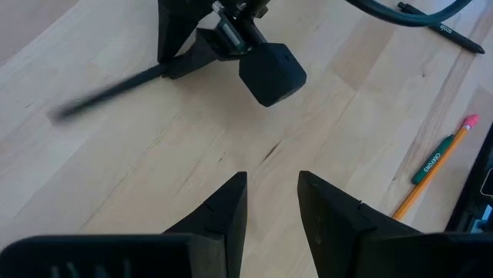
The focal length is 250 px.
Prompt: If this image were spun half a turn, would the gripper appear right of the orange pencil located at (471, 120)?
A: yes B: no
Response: A

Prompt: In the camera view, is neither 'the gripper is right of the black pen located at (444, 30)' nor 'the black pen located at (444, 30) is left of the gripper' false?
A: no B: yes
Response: A

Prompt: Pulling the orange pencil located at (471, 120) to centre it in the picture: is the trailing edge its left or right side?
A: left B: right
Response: B

